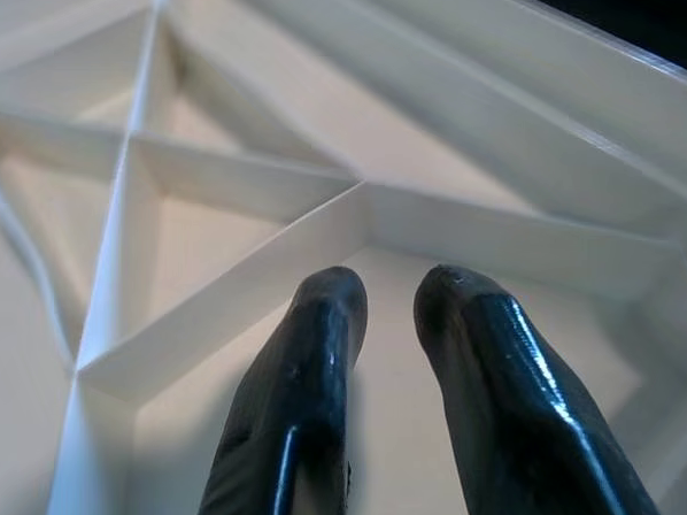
The real-world distance between point (291, 176) and point (166, 12) is approximately 14.1 cm.
As the crow flies, point (84, 362) to point (463, 351) is 9.6 cm.
The camera is separated from point (291, 176) by 15.6 cm.
A straight line from point (372, 253) to point (495, 189) would be 4.7 cm long.
